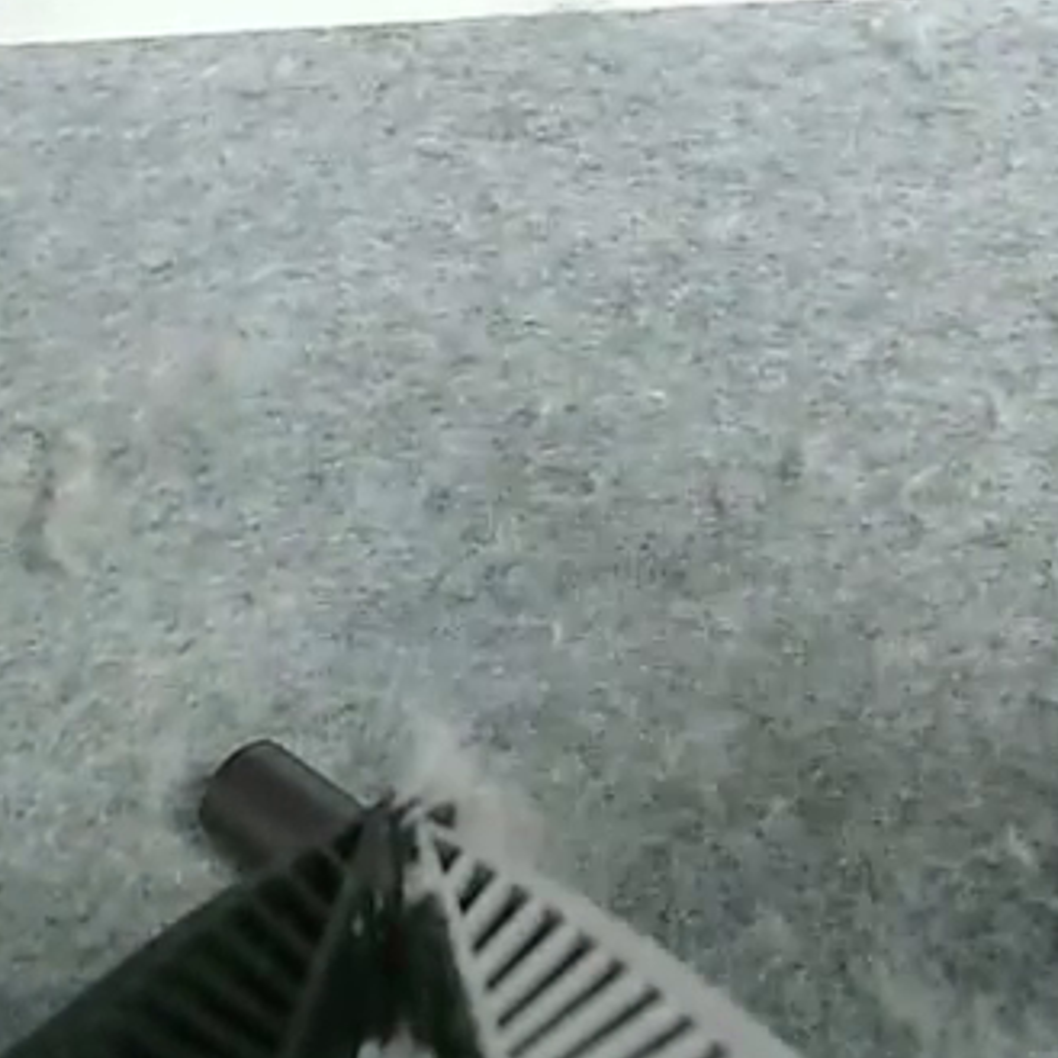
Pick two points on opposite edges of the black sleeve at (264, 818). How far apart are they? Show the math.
True span: about 1.9 cm
Edge pixels: (225, 858), (313, 769)
Span in pixels = sqrt((313 - 225)^2 + (858 - 769)^2) = 125 px
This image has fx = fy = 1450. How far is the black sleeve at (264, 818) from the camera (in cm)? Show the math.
Distance from the camera = focal length * true span / span in pixels = 1450 * 1.9 / 125 = 22.0 cm
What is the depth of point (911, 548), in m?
0.26
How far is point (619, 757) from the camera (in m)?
0.23
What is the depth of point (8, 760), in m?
0.24
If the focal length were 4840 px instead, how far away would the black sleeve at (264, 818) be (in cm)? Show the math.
Distance from the camera = focal length * true span / span in pixels = 4840 * 1.9 / 125 = 73.6 cm
